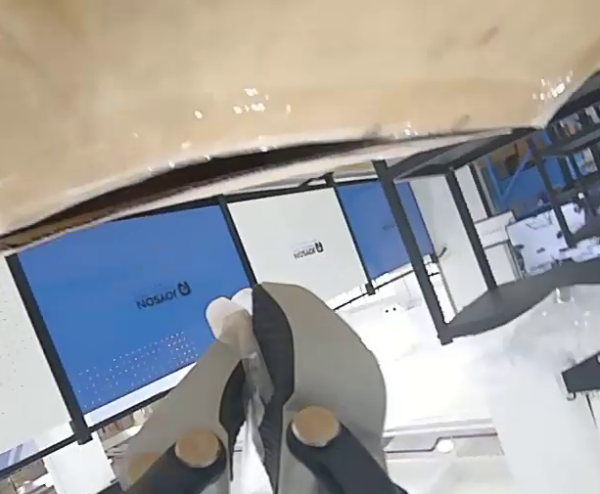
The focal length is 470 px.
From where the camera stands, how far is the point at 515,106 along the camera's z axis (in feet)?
0.93

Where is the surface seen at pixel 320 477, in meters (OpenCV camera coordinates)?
(0.003, 0.039, 0.075)

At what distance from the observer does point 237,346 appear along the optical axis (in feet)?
0.35

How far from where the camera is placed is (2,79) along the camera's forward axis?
0.09 metres

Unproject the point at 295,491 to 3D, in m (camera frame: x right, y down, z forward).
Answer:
(-0.001, 0.045, 0.081)

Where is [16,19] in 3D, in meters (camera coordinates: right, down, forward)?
(-0.048, -0.038, 0.078)

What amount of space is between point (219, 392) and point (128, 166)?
7.2 centimetres

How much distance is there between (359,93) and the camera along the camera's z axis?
17.5 cm

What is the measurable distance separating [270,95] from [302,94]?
0.01m

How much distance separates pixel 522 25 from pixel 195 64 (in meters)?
0.15

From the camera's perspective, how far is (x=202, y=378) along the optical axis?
0.10 meters

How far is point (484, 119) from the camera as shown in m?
0.28

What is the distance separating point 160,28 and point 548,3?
163 millimetres

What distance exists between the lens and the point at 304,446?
79 mm

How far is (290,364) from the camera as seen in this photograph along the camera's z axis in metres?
0.10

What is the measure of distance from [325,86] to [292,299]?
0.08 metres

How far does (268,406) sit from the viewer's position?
0.10 metres
